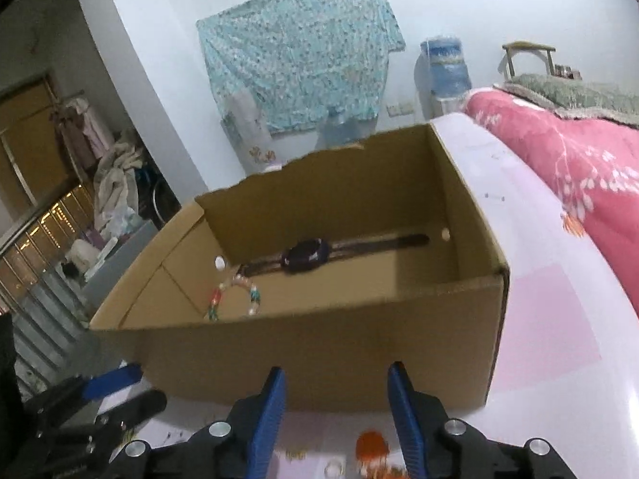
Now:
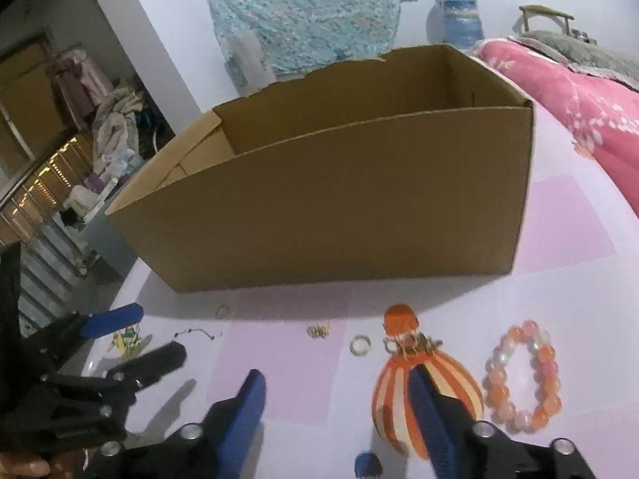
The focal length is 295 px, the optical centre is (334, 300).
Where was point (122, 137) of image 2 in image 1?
[122, 194]
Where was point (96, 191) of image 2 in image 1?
[97, 247]
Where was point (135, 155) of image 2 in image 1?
[135, 214]
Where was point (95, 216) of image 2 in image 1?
[96, 274]
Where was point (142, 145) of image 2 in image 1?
[142, 203]
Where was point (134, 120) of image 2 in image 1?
[133, 177]
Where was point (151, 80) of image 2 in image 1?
[150, 138]
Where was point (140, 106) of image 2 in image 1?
[139, 163]
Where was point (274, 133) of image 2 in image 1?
[256, 226]
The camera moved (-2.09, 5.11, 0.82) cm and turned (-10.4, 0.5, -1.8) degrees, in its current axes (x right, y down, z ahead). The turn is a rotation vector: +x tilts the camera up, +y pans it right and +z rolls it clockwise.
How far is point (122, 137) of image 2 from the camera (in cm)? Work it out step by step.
Match in image 1: (122, 194)
Lens distortion: too large to triangulate
Estimated depth ≈ 129.6 cm
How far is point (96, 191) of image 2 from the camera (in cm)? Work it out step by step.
Match in image 1: (97, 247)
Lens distortion: too large to triangulate
Estimated depth ≈ 124.8 cm
